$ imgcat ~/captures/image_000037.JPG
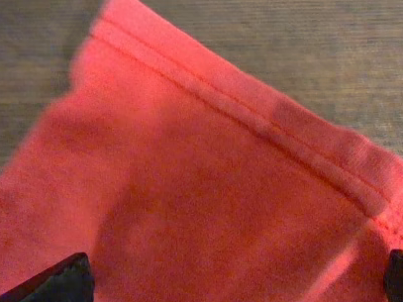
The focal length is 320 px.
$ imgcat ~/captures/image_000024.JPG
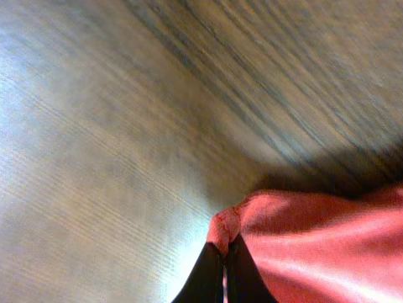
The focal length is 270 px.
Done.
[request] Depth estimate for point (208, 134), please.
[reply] Around 4 in
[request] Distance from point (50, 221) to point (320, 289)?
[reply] Around 5 in
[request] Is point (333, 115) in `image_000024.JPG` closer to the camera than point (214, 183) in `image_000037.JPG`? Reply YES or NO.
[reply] YES
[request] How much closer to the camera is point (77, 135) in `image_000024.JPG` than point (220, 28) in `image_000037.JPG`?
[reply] 1 in
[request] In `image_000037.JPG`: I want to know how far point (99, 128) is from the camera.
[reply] Around 5 in
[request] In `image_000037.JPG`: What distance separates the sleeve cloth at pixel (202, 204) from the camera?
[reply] Around 4 in
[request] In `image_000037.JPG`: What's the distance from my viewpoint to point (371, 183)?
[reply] Around 4 in
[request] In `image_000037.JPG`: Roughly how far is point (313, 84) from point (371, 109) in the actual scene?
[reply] Around 1 in
